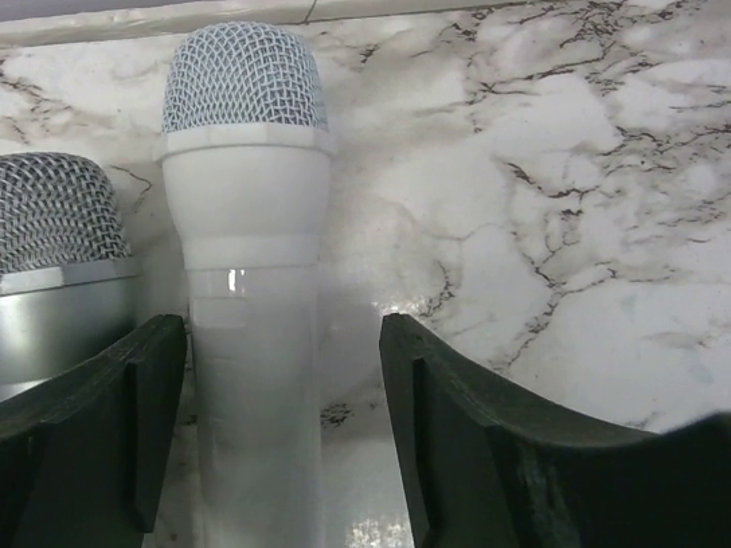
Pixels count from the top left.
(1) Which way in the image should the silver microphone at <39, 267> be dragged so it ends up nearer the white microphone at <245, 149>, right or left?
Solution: right
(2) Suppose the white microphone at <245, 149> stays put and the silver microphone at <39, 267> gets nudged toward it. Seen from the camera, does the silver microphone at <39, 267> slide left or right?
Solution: right
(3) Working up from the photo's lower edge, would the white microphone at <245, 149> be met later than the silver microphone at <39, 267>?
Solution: yes
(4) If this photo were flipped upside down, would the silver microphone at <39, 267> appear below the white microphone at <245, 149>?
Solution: no
